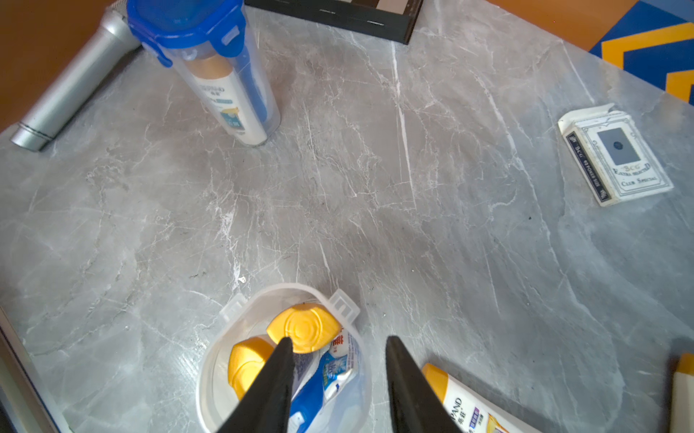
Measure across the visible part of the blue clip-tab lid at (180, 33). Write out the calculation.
True size ≈ 8.0 cm
Endpoints: (132, 33), (244, 33)
Size in pixels = 244 - 132 = 112 px
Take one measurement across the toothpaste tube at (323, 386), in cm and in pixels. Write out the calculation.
True size ≈ 2.0 cm
Endpoints: (310, 377), (336, 396)
Size in pixels = √((336 - 310)² + (396 - 377)²) = 32 px
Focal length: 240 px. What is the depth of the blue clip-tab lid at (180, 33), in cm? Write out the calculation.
Distance from the camera = focal length × true size / size in pixels = 240 × 8.0 / 112 = 17.1 cm
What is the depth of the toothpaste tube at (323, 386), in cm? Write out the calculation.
Distance from the camera = focal length × true size / size in pixels = 240 × 2.0 / 32 = 15.0 cm
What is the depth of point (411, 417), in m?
0.064
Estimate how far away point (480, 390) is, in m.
0.224
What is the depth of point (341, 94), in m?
0.328
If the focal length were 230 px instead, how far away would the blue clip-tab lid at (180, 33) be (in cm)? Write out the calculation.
Distance from the camera = focal length × true size / size in pixels = 230 × 8.0 / 112 = 16.4 cm
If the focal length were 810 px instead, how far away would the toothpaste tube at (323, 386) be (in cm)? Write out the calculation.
Distance from the camera = focal length × true size / size in pixels = 810 × 2.0 / 32 = 50.6 cm
